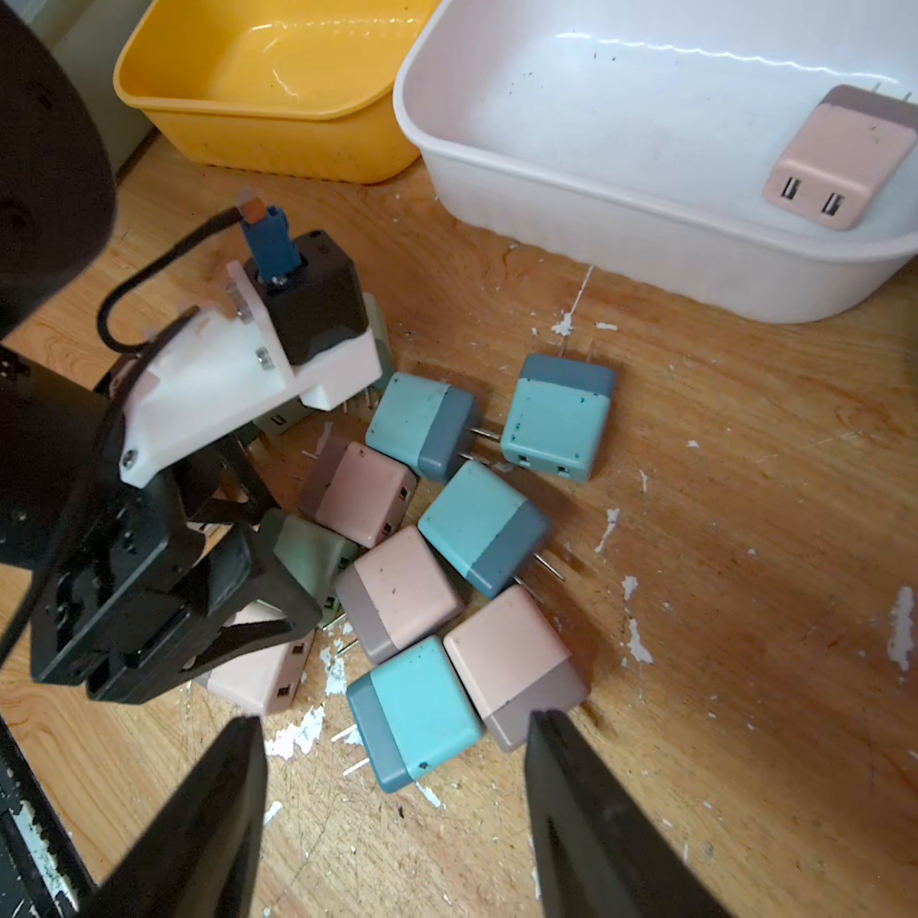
* **depth reading for the light blue plug near (x=420, y=709):** 0.204 m
* **the light blue plug near (x=420, y=709) width (real):** 0.044 m
* **direct distance the pink plug near (x=509, y=667)–the light blue plug near (x=420, y=709):** 0.039 m
